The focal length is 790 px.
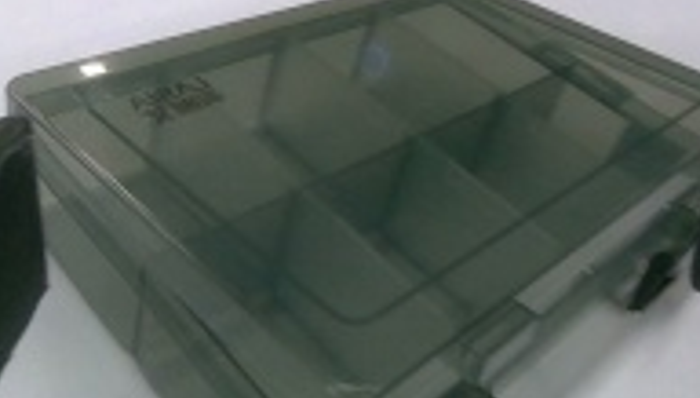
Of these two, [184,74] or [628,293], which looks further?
[628,293]

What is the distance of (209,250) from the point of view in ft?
0.62

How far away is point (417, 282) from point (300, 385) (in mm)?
44

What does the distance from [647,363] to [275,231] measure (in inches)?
4.97

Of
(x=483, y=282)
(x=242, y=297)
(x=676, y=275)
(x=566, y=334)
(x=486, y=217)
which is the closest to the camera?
(x=242, y=297)

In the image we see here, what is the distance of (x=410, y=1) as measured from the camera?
0.31 meters

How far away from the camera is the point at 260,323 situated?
17.5 cm

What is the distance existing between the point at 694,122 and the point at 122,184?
205 mm

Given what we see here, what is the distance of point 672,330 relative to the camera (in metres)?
0.27

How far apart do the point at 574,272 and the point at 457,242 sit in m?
0.03

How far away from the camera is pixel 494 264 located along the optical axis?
0.21 metres

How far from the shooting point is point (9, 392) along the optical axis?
0.625 ft

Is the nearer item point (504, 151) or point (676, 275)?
point (504, 151)

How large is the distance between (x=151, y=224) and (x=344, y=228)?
4.8cm

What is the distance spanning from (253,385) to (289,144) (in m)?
0.09

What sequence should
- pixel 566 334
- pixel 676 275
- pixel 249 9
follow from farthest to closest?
pixel 249 9
pixel 676 275
pixel 566 334

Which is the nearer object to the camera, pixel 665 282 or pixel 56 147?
pixel 56 147

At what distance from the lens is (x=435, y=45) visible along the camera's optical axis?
0.932 ft

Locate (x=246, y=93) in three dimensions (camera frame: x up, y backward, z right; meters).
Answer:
(0.033, -0.243, -0.032)

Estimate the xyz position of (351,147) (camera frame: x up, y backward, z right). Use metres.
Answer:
(0.015, -0.236, 0.000)

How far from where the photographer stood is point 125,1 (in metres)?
0.33

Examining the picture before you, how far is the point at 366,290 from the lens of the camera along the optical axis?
7.65 inches

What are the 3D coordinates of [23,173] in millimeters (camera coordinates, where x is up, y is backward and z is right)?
(3, -87, -37)
